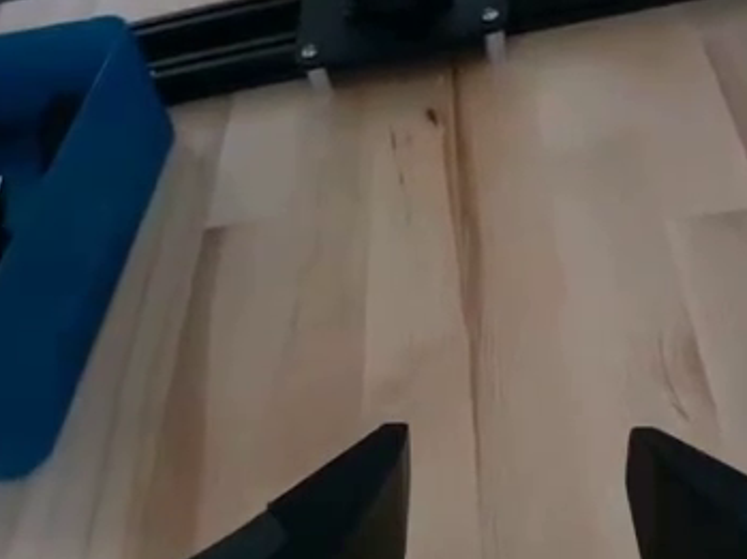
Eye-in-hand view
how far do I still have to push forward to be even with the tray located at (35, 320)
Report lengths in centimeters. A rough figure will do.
Approximately 19 centimeters
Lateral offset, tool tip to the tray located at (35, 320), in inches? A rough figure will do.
Left: 8 inches
